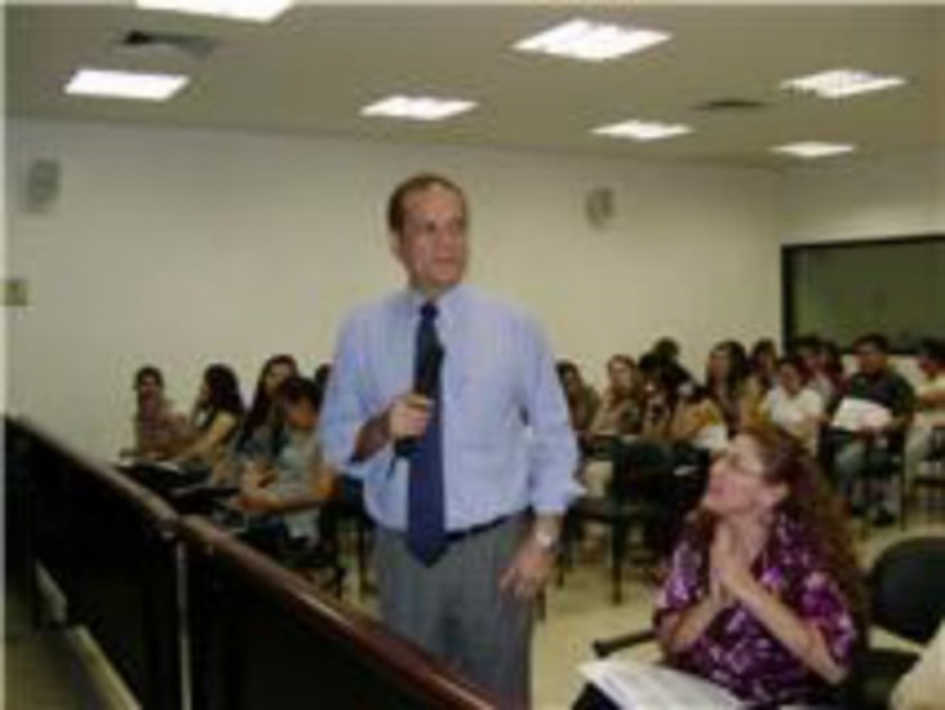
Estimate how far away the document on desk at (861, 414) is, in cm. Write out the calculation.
Edge pixels: (833, 411), (892, 420)
True size: about 38.2 cm
Size in pixels = sqrt((892 - 833)^2 + (420 - 411)^2) = 60 px
Focal length: about 1250 px
Depth = focal length * true size / size in pixels = 1250 * 38.2 / 60 = 795.8 cm
